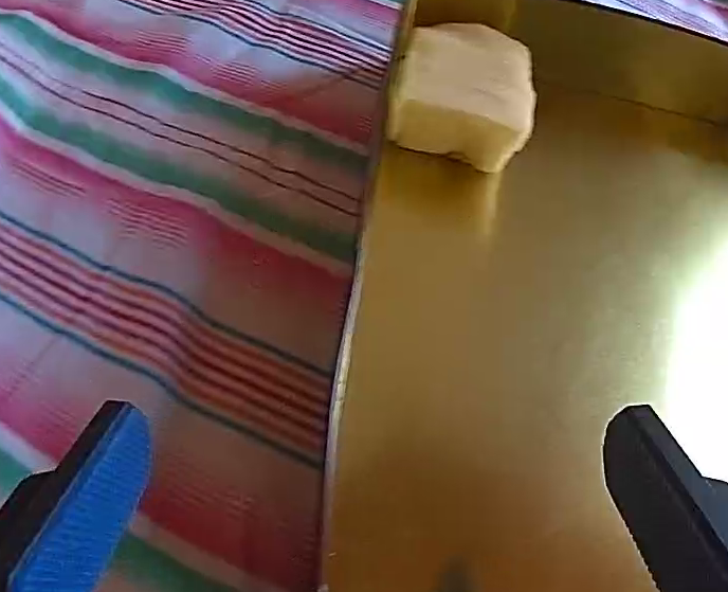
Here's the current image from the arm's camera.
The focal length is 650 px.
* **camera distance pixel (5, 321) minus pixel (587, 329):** -3.2 centimetres
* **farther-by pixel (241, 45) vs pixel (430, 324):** 7.6 centimetres
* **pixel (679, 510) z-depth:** 8.3 centimetres
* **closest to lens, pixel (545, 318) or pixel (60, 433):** pixel (60, 433)
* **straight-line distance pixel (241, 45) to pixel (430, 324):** 17.6 centimetres
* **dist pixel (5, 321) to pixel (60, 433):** 4.9 centimetres
